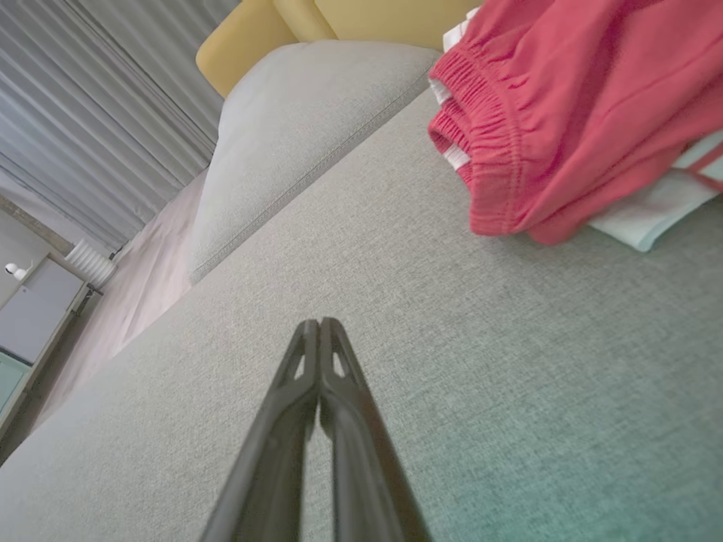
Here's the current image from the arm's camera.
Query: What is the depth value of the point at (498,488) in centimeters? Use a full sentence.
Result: The point at (498,488) sits 12.1 cm from the camera.
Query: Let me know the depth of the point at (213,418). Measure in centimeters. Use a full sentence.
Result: The point at (213,418) appears at a camera distance of 21.3 cm.
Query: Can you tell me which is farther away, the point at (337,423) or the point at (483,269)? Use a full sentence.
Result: Between the point at (337,423) and the point at (483,269), the one lying at greater depth is the point at (483,269).
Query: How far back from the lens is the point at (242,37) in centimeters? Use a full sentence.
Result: The point at (242,37) has a depth from the camera of 238.8 cm.
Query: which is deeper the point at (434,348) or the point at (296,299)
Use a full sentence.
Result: Looking at the point at (434,348) and the point at (296,299), the one further back is the point at (296,299).
